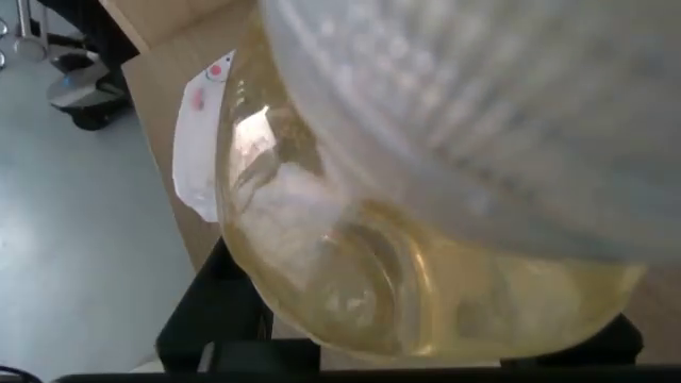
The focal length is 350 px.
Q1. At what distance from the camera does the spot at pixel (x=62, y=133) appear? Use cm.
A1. 183.4 cm

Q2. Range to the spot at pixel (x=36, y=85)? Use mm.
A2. 2132 mm

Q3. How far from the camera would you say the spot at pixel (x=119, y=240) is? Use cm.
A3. 140.6 cm

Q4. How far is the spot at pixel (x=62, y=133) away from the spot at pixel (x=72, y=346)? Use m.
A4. 1.190 m

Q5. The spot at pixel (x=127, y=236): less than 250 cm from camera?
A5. yes

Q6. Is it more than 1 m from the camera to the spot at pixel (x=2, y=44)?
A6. yes

